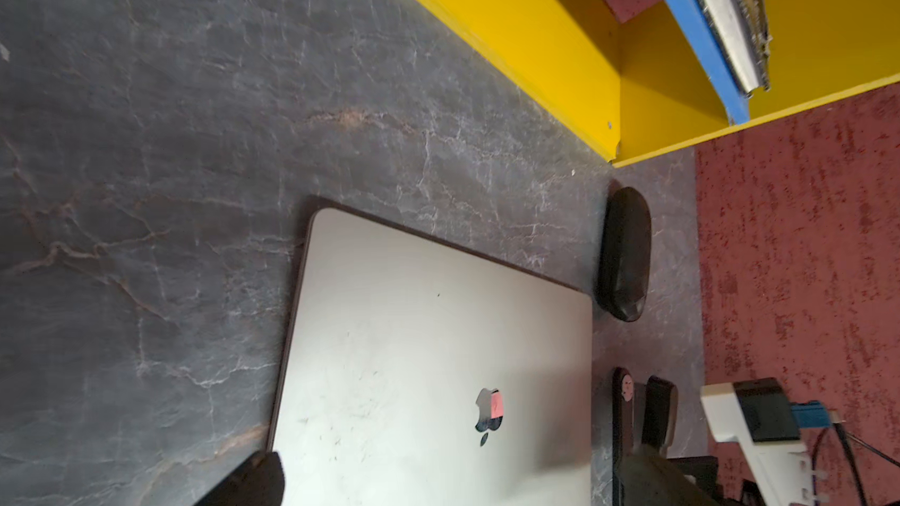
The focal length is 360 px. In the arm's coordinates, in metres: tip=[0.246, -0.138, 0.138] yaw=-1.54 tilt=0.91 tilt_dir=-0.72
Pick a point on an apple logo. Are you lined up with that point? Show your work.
Apple logo: at (489, 399)
Spot straight below the gripper: (295, 395)
Error right in the image ≈ 0.143 m
Error up in the image ≈ -0.020 m
Image right, in the arm's axes = (cos(yaw), sin(yaw)) = (cos(-1.54), sin(-1.54)) = (0.031, -1.000)
Image up, in the arm's axes = (-sin(yaw), cos(yaw)) = (1.000, 0.031)
Move = error right × image right + error up × image up = 0.143 × (0.031, -1.000) + (-0.020) × (1.000, 0.031) = (-0.016, -0.144) m
Goal = tip + move = (0.246, -0.138) + (-0.016, -0.144) = (0.230, -0.282) m
Distance to move = √((-0.016)² + (-0.144)²) = 0.145 m
Lined up (within 0.02 m)? 0.145 ≥ 0.02, so no
